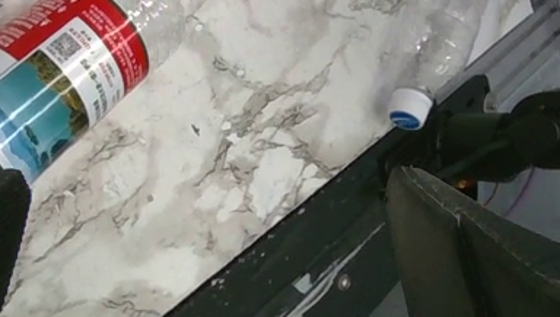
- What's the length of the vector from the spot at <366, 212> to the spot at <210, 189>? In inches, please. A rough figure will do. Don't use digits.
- Seven inches.
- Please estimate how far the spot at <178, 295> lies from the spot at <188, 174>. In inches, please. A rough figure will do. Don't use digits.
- Three inches.
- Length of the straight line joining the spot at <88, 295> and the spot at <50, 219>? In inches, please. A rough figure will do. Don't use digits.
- Two inches.
